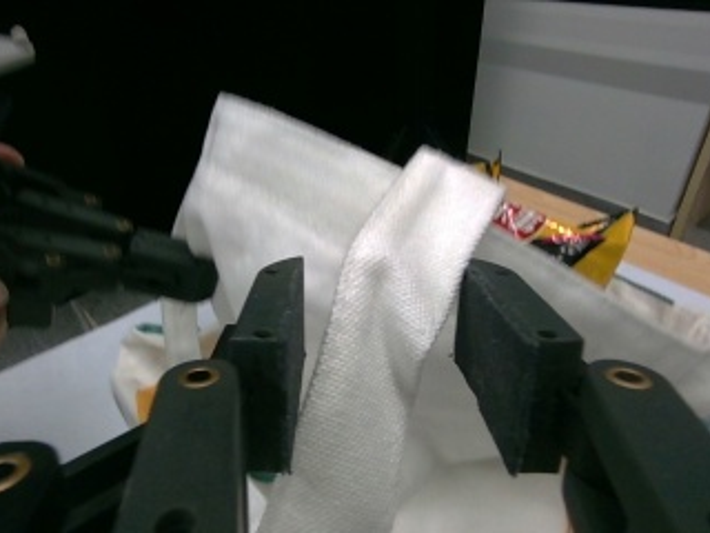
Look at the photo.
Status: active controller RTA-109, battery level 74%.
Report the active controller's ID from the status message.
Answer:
The active controller's ID is RTA-109.
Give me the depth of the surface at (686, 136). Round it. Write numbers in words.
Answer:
One hundred twenty-seven centimetres
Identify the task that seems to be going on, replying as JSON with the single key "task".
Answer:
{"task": "handling a white fabric bag by its strap with two grippers"}
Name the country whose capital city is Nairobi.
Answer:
Nairobi is the capital of Kenya.
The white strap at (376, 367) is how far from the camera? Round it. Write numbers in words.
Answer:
Ten centimetres
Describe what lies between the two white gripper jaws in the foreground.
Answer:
The jaws are black; a white strap is between them.
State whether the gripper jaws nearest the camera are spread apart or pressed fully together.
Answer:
The nearest gripper jaws are spread apart.
